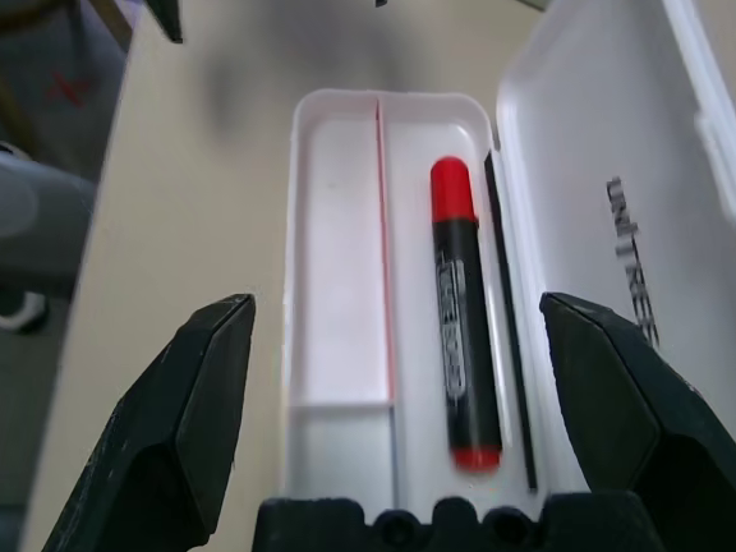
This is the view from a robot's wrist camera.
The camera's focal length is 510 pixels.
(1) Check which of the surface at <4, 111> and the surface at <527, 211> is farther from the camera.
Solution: surface at <4, 111>
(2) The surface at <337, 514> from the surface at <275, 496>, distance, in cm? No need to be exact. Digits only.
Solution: 12
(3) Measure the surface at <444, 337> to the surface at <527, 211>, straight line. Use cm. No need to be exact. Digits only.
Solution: 6
